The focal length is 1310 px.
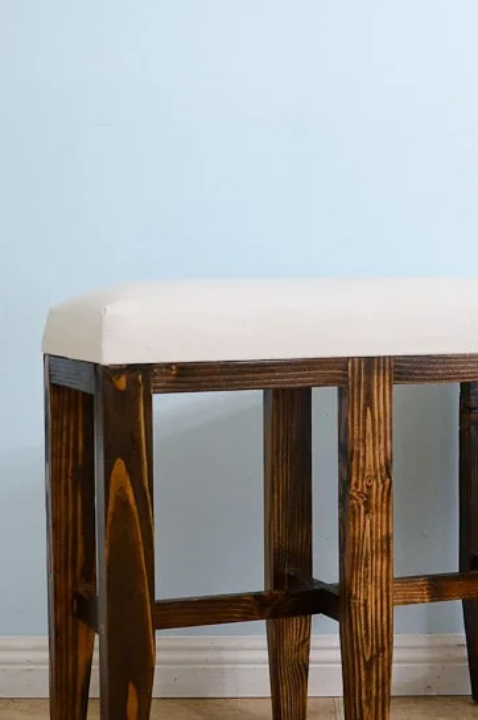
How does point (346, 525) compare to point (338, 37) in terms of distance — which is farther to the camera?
point (338, 37)

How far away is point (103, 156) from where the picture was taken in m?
2.01

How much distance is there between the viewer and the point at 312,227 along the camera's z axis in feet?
6.62

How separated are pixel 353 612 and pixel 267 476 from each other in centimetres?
29

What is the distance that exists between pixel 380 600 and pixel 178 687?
0.54m

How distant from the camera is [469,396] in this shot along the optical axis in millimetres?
1923

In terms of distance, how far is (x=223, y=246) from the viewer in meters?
2.02

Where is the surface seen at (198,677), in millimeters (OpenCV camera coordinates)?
(-61, 484, 2043)

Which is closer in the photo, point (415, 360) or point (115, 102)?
point (415, 360)

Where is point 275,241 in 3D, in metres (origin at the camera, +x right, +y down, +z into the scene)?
(0.06, -0.18, 2.02)

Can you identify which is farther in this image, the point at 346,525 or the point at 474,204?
the point at 474,204

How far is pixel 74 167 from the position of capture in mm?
2007

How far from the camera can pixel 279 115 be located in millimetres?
2006

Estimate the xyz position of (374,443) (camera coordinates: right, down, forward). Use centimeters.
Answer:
(16, 10, 160)

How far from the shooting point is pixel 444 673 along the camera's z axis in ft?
6.72

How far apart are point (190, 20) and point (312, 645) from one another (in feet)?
3.20

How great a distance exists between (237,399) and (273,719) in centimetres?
48

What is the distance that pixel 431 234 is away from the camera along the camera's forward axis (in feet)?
6.64

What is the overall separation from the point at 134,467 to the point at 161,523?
57cm

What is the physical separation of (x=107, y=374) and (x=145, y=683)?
36 cm

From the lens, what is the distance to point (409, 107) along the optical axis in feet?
6.59
